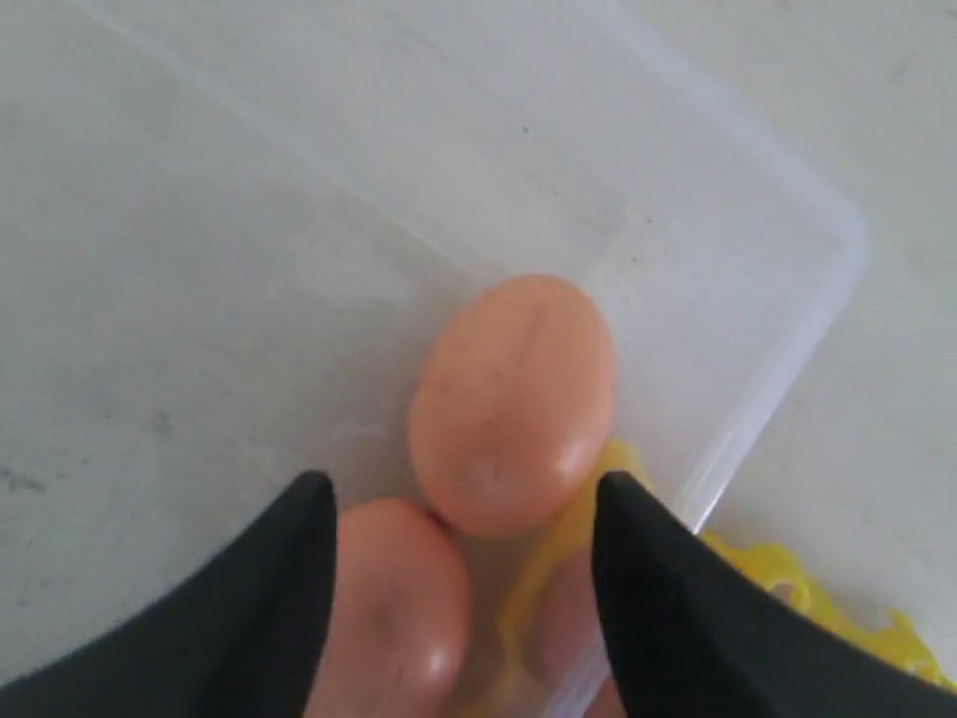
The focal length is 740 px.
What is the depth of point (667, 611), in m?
0.089
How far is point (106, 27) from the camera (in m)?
0.154
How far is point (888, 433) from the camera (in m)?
0.219
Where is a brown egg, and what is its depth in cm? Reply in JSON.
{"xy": [513, 404], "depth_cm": 14.3}
